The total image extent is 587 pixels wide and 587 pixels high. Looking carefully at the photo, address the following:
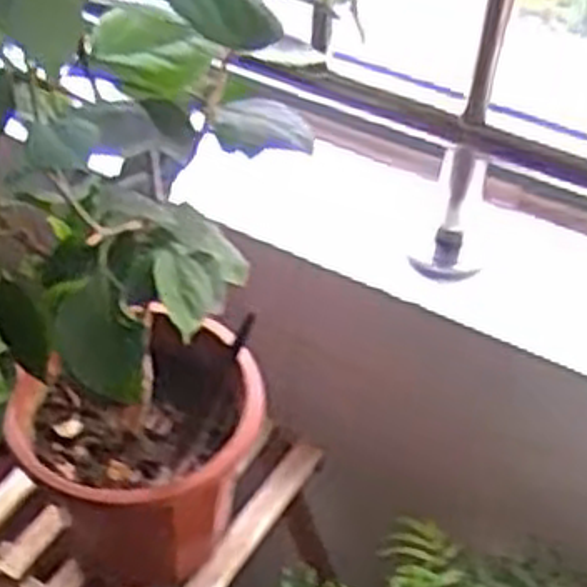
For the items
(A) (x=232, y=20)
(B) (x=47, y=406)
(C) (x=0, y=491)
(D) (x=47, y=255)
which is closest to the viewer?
(A) (x=232, y=20)

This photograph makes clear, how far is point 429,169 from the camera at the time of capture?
98.4cm

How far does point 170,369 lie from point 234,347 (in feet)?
0.254

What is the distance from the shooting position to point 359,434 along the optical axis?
38.41 inches

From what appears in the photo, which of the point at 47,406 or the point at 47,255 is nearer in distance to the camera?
the point at 47,255

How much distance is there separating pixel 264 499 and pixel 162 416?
0.130 m

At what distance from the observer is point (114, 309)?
571mm

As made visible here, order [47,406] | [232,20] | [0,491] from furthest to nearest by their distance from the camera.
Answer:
[0,491] > [47,406] > [232,20]

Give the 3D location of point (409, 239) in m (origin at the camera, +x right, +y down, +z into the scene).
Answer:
(0.090, -0.041, 0.904)

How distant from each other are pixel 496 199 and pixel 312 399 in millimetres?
225

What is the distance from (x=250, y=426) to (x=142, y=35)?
0.902ft

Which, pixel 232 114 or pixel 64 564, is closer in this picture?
pixel 232 114

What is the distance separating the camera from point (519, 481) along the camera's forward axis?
91.9cm

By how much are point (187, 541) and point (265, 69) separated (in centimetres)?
35.1

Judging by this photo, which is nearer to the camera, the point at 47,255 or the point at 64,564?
the point at 47,255

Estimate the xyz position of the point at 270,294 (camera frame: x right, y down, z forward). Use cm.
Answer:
(-2.0, 0.2, 92.7)

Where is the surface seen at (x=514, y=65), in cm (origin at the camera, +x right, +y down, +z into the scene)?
(25.6, -26.5, 139.9)

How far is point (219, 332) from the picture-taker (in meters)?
0.811

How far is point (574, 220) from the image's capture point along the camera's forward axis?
93.7 cm

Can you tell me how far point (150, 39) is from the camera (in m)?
0.757

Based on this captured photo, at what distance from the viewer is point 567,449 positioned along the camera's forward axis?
860mm

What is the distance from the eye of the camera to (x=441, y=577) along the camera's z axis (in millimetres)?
851

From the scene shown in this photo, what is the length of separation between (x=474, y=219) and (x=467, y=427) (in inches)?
6.47
